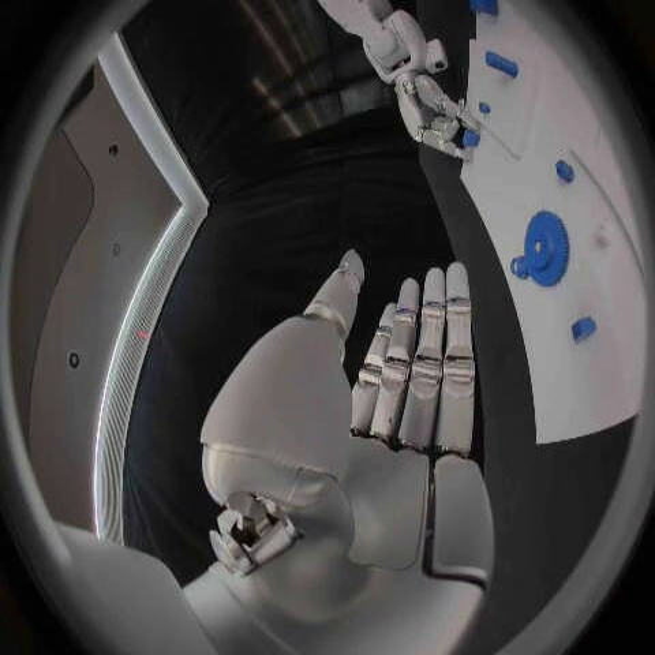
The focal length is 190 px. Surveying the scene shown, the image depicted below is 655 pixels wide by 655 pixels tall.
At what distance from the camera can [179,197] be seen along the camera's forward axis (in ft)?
3.441

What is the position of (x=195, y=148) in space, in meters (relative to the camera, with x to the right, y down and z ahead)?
(-1.078, -1.148, 0.980)

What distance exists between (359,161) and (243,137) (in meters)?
0.888

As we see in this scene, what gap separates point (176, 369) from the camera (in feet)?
2.380

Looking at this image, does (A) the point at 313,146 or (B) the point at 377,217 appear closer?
(B) the point at 377,217

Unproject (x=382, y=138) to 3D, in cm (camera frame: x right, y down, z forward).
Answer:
(37.4, -108.1, 103.9)

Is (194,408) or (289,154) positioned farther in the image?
(289,154)

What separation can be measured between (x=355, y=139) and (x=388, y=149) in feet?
0.896

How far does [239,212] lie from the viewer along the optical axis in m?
1.154

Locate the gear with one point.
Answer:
[546, 249]

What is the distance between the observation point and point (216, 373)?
2.223 ft

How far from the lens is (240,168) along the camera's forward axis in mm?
1234

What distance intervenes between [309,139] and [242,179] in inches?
24.48

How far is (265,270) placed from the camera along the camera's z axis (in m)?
0.840

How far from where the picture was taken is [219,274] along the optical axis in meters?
0.914

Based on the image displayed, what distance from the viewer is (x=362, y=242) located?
2.521 feet

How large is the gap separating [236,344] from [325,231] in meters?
0.581
